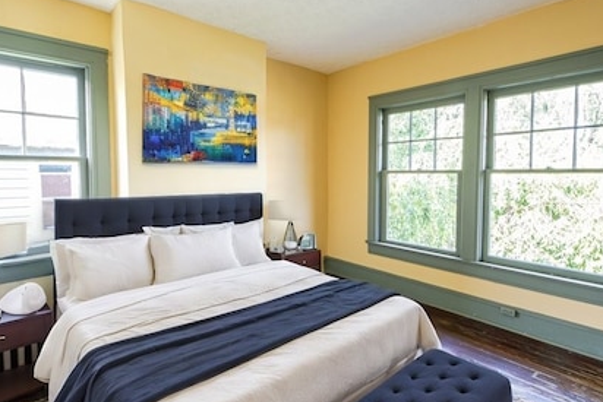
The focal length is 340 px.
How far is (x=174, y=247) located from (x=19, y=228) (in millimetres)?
936

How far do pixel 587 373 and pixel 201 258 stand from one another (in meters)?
2.96

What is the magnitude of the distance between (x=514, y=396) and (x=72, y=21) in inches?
168

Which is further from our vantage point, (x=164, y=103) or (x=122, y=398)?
(x=164, y=103)

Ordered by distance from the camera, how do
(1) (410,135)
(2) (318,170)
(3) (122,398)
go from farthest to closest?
(2) (318,170) → (1) (410,135) → (3) (122,398)

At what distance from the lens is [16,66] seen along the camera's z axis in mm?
2705

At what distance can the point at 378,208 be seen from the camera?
4.18 metres

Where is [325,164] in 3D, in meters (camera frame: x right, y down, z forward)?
(0.36, -0.52, 4.71)

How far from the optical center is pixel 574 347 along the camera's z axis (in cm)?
268

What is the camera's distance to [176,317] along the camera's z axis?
1980mm

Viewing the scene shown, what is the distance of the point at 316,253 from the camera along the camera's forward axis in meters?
3.82

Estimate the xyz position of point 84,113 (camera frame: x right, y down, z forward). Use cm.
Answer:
(-183, -76, 300)

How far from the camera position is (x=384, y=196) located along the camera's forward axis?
417 cm

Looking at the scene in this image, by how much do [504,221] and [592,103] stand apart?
1196 millimetres

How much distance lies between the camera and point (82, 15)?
9.34 ft

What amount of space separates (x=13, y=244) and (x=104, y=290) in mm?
626

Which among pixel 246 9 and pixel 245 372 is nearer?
pixel 245 372

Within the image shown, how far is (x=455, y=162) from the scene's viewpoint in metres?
3.49

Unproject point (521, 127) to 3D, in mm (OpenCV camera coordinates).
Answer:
(2006, -667, 2969)

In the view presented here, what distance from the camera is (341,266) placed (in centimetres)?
466

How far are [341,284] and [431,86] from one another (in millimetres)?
2320

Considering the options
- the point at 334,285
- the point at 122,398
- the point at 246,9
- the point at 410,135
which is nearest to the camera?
the point at 122,398

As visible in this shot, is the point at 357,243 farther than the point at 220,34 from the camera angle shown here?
Yes
